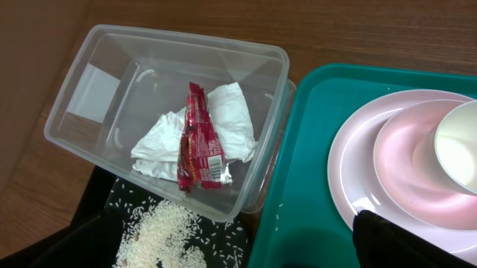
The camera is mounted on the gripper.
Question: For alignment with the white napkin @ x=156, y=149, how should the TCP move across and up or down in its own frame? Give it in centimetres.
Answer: It's 10.7 centimetres left and 8.5 centimetres down in the gripper's frame.

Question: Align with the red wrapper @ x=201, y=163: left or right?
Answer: Looks like left.

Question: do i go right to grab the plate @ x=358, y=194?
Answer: Yes

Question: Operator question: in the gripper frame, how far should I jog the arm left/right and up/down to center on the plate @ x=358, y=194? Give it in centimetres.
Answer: The alignment correction needed for the plate @ x=358, y=194 in the tool frame is 13.7 centimetres right and 11.0 centimetres down.

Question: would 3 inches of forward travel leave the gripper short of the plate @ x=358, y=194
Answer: Yes

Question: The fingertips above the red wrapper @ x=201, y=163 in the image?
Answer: No.

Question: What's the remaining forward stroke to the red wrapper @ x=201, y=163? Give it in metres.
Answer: 0.181 metres more.

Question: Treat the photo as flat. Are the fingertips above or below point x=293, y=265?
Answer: The fingertips appear above point x=293, y=265 in the photo.

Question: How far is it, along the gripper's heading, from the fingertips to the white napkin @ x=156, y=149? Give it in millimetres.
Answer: 205 millimetres forward.

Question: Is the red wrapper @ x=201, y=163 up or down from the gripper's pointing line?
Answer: For pointing at the red wrapper @ x=201, y=163, the required vertical shift in the gripper's frame is down.

